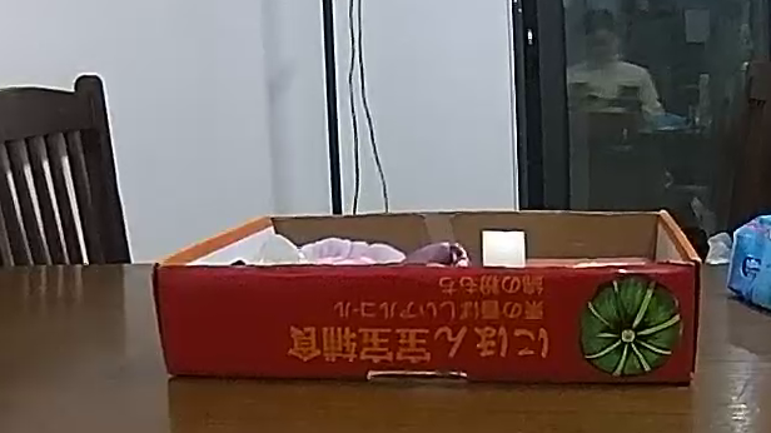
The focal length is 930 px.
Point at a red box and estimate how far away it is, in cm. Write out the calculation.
Location: (601, 303)
Opposite edges: (155, 292), (697, 299)
Size in the image = √((697 − 155)² + (299 − 292)²) = 542 px
True size ≈ 30.9 cm
Distance from the camera = focal length × true size / size in the image = 930 × 30.9 / 542 = 53.0 cm
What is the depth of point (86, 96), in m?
1.35
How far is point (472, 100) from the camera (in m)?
2.06
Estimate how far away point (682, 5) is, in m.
2.04
